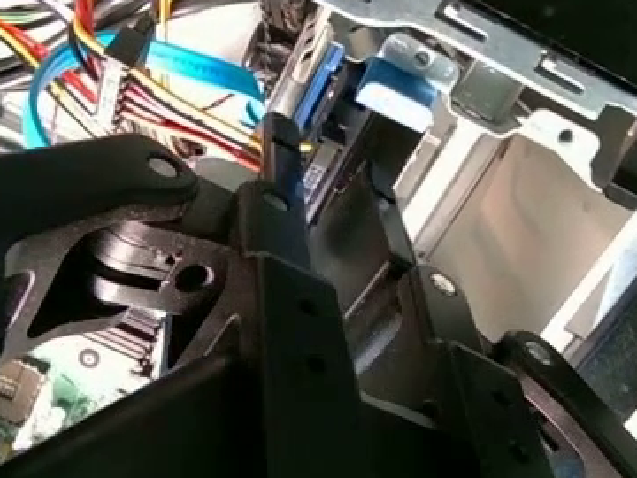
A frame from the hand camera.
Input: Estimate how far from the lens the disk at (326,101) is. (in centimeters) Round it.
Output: That's 16 cm.
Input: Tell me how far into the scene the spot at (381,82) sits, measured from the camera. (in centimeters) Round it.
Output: Somewhere near 15 cm.
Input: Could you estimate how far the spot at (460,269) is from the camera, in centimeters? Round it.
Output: It's about 29 cm away.
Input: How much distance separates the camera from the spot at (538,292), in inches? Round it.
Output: It's roughly 9 in from the lens.
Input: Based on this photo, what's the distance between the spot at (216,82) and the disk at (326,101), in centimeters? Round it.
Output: I'd say 5 cm.
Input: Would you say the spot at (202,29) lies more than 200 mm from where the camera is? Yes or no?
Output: yes
